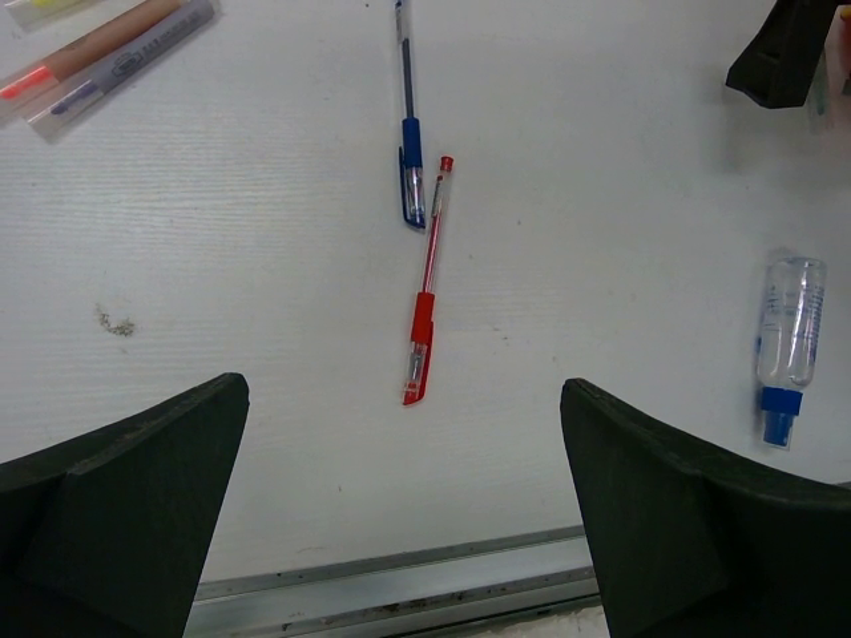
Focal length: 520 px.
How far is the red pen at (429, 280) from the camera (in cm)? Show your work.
Physical span: about 14.7 cm
Endpoints: (413, 404), (445, 158)
Apparent span = sqrt((445 - 413)^2 + (404 - 158)^2) = 248 px
Distance from the camera = focal length * physical span / apparent span = 520 * 14.7 / 248 = 30.8 cm
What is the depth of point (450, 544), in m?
0.304
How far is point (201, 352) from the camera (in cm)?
27.7
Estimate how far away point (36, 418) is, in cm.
25.7
